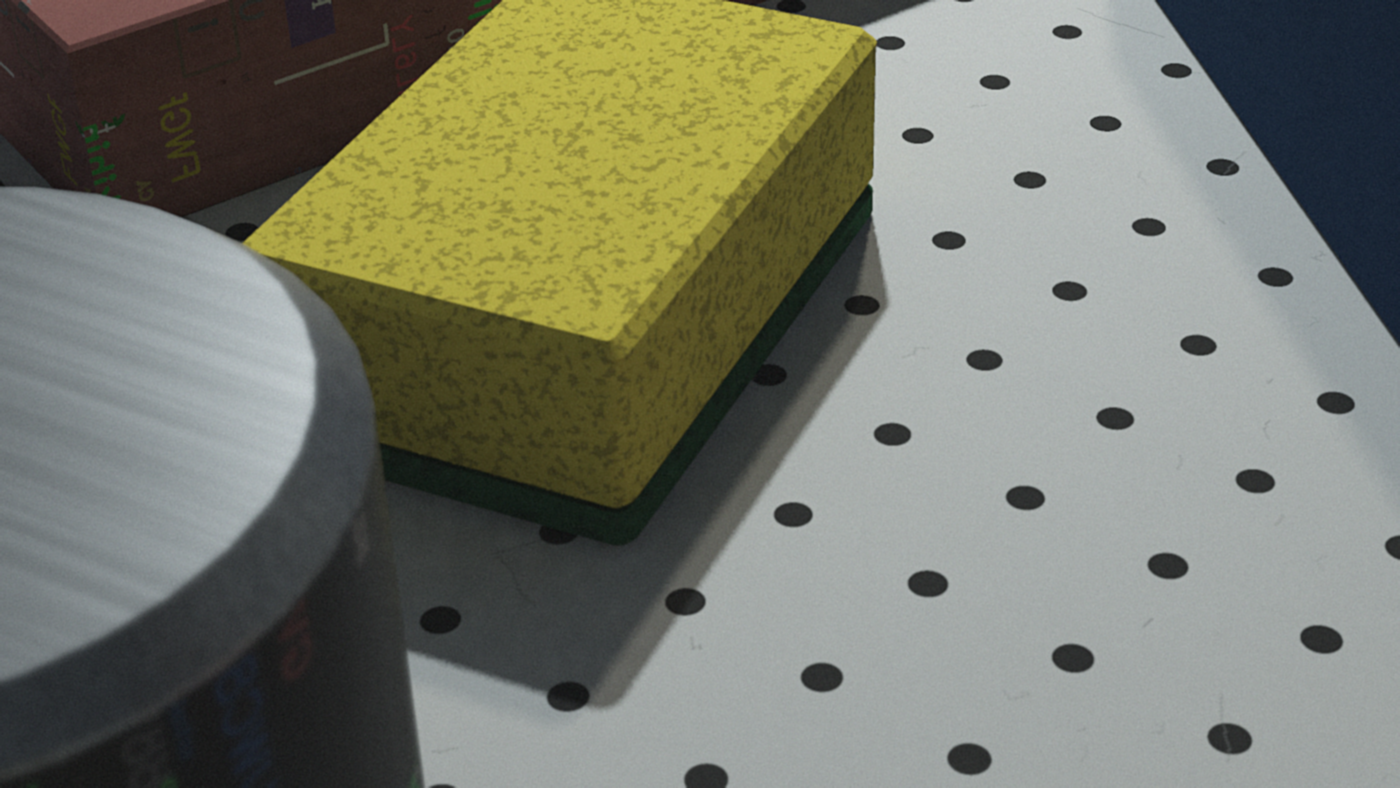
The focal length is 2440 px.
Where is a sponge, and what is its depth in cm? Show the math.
Pixel: (586, 243)
Edges: (402, 94), (766, 358)
Span in the image = √((766 - 402)² + (358 - 94)²) = 450 px
Real span ≈ 6.8 cm
Distance = focal length × real span / span in the image = 2440 × 6.8 / 450 = 36.9 cm
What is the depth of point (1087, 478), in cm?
34.9
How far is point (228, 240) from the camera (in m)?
0.21
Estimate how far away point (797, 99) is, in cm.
36.8
